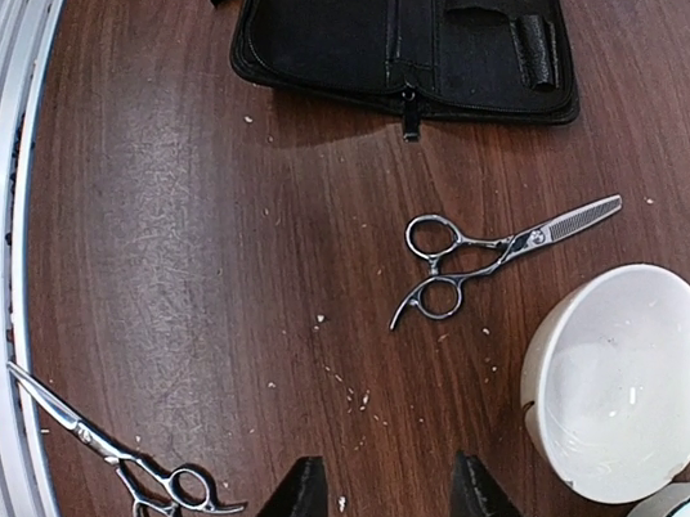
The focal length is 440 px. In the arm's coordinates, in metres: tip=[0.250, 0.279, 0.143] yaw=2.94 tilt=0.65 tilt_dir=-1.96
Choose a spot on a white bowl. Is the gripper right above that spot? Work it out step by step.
White bowl: at (623, 371)
Spot straight below the gripper: (355, 401)
Error right in the image ~ 0.158 m
Error up in the image ~ 0.006 m
Image right, in the arm's axes = (cos(yaw), sin(yaw)) = (cos(2.94), sin(2.94)) = (-0.980, 0.200)
Image up, in the arm's axes = (-sin(yaw), cos(yaw)) = (-0.200, -0.980)
Move = error right * image right + error up * image up = 0.158 * (-0.980, 0.200) + 0.006 * (-0.200, -0.980) = (-0.156, 0.026) m
New position = tip + move = (0.250, 0.279) + (-0.156, 0.026) = (0.094, 0.305) m
Distance to move = sqrt((-0.156)**2 + 0.026**2) = 0.158 m
Lined up (within 0.02 m)? 0.158 >= 0.02, so no
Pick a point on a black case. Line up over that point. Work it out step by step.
Black case: at (437, 27)
Spot straight below the gripper: (355, 401)
Error right in the image ~ 0.050 m
Error up in the image ~ 0.220 m
Image right, in the arm's axes = (cos(yaw), sin(yaw)) = (cos(2.94), sin(2.94)) = (-0.980, 0.200)
Image up, in the arm's axes = (-sin(yaw), cos(yaw)) = (-0.200, -0.980)
Move = error right * image right + error up * image up = 0.050 * (-0.980, 0.200) + 0.220 * (-0.200, -0.980) = (-0.093, -0.206) m
New position = tip + move = (0.250, 0.279) + (-0.093, -0.206) = (0.157, 0.073) m
Distance to move = sqrt((-0.093)**2 + (-0.206)**2) = 0.226 m
Lined up before the move (within 0.02 m)? 0.226 >= 0.02, so no
